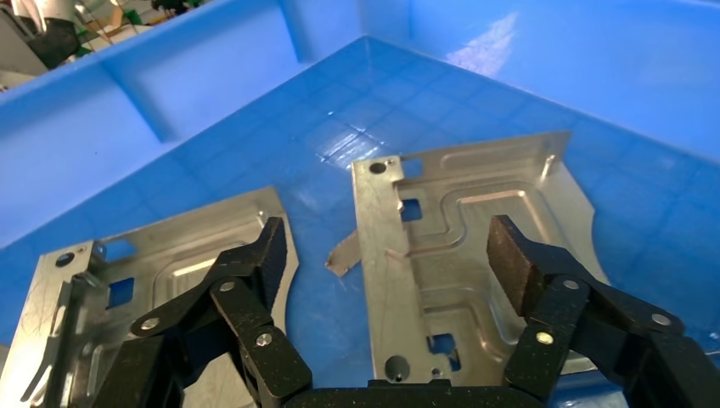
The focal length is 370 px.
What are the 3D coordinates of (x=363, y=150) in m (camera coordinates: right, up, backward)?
(0.002, 0.050, -0.315)

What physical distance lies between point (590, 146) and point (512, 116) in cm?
6.5

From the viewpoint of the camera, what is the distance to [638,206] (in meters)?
0.244

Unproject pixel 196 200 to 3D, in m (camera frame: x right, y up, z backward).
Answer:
(-0.136, 0.007, -0.305)

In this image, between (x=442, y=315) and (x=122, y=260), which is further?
(x=122, y=260)

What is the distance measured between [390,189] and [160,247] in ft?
0.559

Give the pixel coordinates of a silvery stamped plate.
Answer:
[442,230]

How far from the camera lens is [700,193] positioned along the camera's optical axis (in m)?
0.243

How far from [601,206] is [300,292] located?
0.689 feet

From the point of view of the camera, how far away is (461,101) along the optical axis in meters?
0.338

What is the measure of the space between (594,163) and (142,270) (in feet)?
1.094

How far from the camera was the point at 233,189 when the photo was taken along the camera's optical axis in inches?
12.08

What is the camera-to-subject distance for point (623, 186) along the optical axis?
25.6 cm

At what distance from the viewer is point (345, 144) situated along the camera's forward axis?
0.323 meters

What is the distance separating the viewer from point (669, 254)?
0.724 feet

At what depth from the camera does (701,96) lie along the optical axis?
0.244 m
